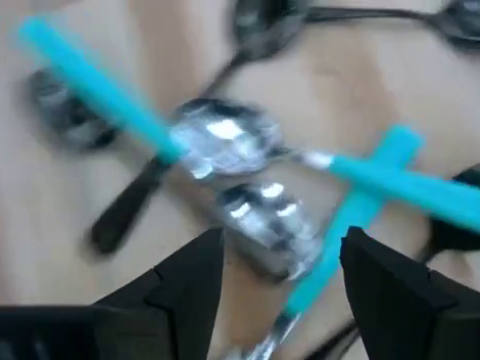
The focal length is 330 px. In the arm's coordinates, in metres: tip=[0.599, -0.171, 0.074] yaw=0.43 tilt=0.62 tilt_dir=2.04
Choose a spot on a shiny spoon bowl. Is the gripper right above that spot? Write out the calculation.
Shiny spoon bowl: at (262, 217)
Spot straight below the gripper: (277, 251)
Error right in the picture: about -0.007 m
Error up in the picture: about 0.016 m
Picture right, in the arm's axes = (cos(yaw), sin(yaw)) = (cos(0.43), sin(0.43)) = (0.909, 0.417)
Picture up, in the arm's axes = (-sin(yaw), cos(yaw)) = (-0.417, 0.909)
Move = error right * picture right + error up * picture up = -0.007 * (0.909, 0.417) + 0.016 * (-0.417, 0.909) = (-0.013, 0.012) m
New position = tip + move = (0.599, -0.171) + (-0.013, 0.012) = (0.586, -0.159) m
Distance to move = sqrt((-0.013)^2 + 0.012^2) = 0.018 m
Lined up (within 0.02 m)? 0.018 < 0.02, so yes
